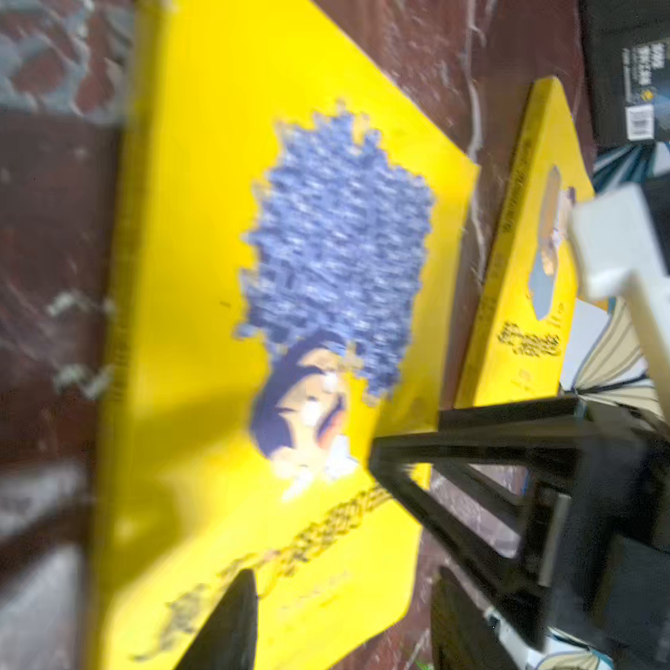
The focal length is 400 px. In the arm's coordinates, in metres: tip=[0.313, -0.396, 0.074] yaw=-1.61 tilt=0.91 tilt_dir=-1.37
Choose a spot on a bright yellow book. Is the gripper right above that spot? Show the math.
Bright yellow book: pixel (298, 187)
Going straight down, the gripper lands at: (241, 517)
Offset right in the picture ≈ 0.028 m
Offset up in the picture ≈ 0.086 m
Picture right, in the arm's axes = (cos(yaw), sin(yaw)) = (cos(-1.61), sin(-1.61)) = (-0.039, -0.999)
Picture up, in the arm's axes = (-sin(yaw), cos(yaw)) = (0.999, -0.039)
Move = offset right × picture right + offset up × picture up = 0.028 × (-0.039, -0.999) + 0.086 × (0.999, -0.039) = (0.085, -0.031) m
Target = tip + move = (0.313, -0.396) + (0.085, -0.031) = (0.398, -0.427) m
Distance to move = √(0.085² + (-0.031)²) = 0.090 m
Lined up (within 0.02 m)? 0.090 ≥ 0.02, so no
